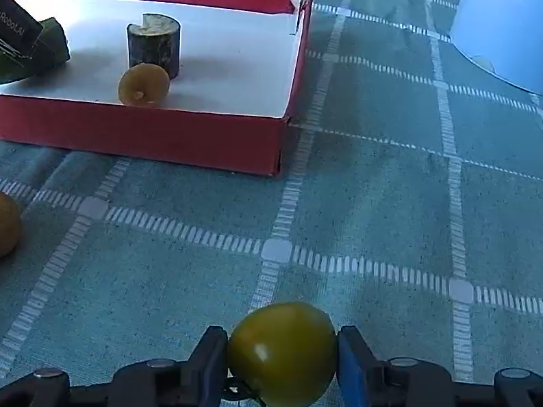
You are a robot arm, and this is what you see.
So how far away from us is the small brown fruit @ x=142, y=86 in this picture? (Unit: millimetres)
284

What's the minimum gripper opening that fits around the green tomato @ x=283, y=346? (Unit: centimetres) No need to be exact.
3

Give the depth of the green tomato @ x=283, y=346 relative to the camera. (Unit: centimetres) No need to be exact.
13

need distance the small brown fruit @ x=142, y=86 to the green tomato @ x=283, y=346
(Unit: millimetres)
204

